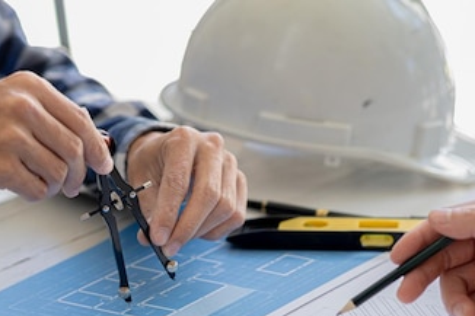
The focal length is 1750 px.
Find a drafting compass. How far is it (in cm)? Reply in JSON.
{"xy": [118, 203], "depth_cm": 127.7}
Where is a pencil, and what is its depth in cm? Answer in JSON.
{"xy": [446, 241], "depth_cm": 117.1}
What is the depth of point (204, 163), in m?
1.295
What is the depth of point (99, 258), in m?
1.316
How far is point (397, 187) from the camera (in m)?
1.450
